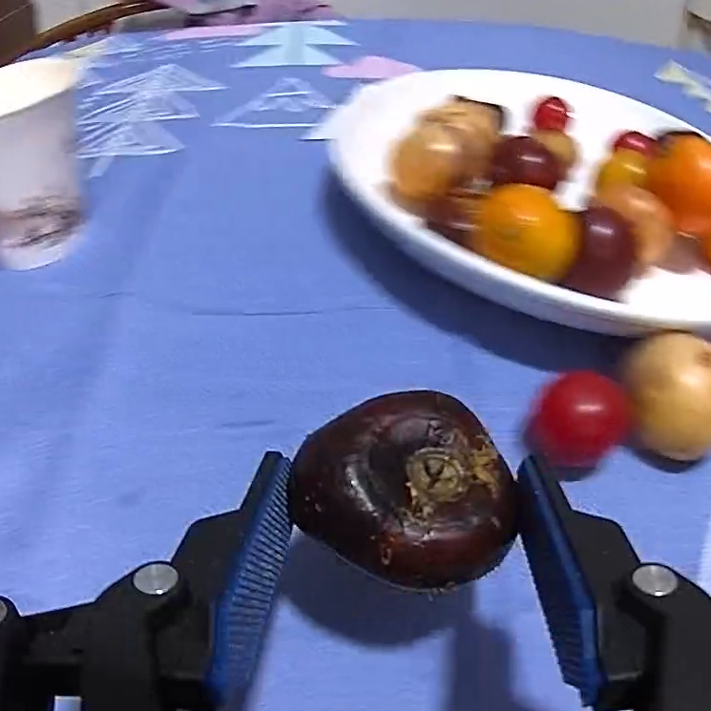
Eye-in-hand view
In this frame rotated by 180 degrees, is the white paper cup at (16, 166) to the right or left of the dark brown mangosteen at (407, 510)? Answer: right
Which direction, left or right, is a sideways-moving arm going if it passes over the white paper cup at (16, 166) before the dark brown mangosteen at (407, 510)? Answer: right
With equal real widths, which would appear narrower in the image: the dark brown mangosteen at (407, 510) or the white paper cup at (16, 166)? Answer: the white paper cup
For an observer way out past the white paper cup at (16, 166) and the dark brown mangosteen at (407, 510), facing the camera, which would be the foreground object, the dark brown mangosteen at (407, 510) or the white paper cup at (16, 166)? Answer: the white paper cup
